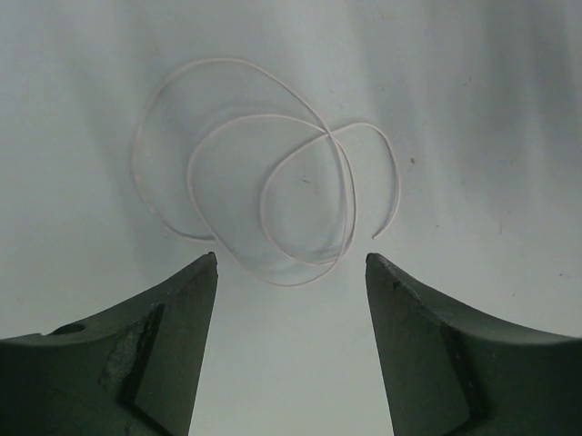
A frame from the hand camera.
> What's the distance to point (505, 65) from the camera position?
[A] 420 mm [B] 779 mm [C] 122 mm [D] 226 mm
D
> Tell me the distance between the camera and point (156, 165).
[A] 115 mm [B] 201 mm [C] 37 mm [D] 65 mm
B
> Find the depth of point (345, 330).
[A] 148 mm [B] 93 mm [C] 374 mm [D] 235 mm
D
> Can you tell how far point (89, 340) is from the camera?
[A] 64 mm [B] 96 mm [C] 42 mm
A
> Depth estimate for point (176, 104), please.
[A] 95 mm [B] 198 mm
B
> Q: distance between point (477, 281) and point (176, 104)?
[A] 126 mm [B] 70 mm [C] 227 mm
C
> Point (477, 281) and point (216, 28): which of them is farther from the lens?
[A] point (216, 28) [B] point (477, 281)
B
